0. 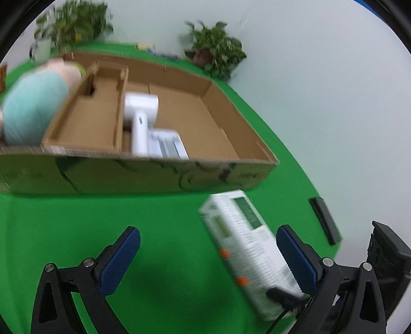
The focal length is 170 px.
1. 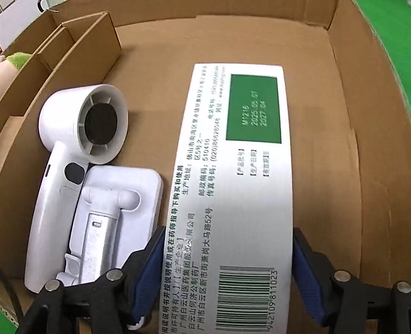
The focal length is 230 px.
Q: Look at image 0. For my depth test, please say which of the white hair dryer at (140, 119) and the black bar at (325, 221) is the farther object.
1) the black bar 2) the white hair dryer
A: 1)
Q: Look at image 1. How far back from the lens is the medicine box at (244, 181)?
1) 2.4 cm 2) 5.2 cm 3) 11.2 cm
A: 3)
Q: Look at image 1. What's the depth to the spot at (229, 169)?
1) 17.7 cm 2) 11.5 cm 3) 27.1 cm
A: 2)
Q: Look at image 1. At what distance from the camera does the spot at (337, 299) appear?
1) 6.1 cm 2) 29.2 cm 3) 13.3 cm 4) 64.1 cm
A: 1)
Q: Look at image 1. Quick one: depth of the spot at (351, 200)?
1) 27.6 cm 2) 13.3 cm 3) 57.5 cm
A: 2)
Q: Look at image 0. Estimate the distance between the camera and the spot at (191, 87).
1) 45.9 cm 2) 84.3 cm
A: 1)
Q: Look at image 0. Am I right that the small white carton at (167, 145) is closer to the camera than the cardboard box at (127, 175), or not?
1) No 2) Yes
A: 1)
